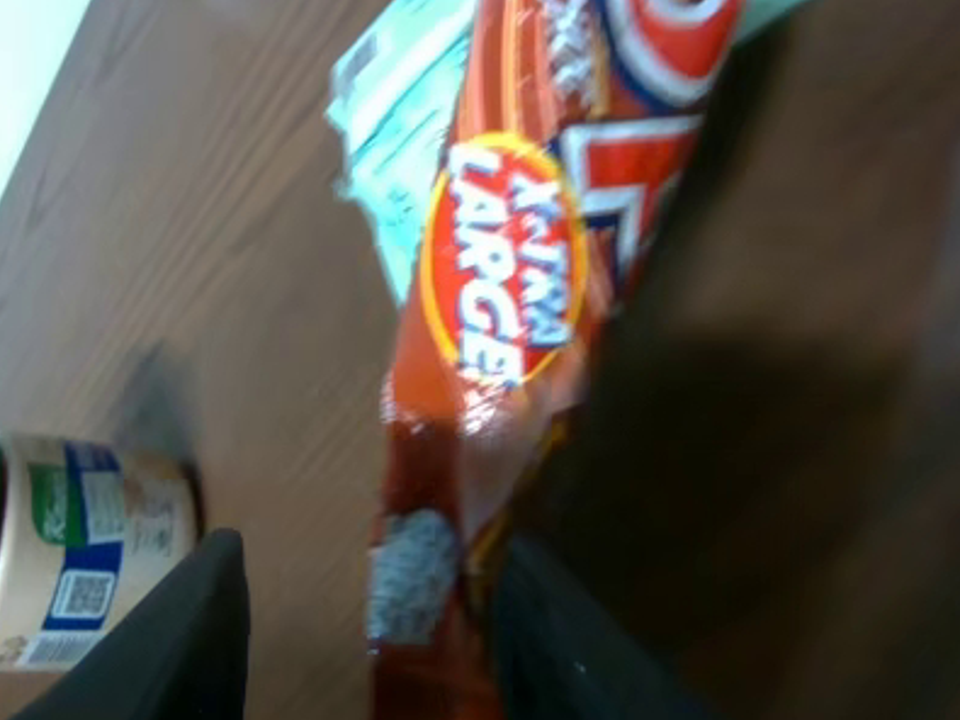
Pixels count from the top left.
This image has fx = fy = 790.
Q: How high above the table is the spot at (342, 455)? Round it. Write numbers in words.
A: zero centimetres
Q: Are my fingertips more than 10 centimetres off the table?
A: nope
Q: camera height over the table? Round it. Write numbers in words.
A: twelve centimetres
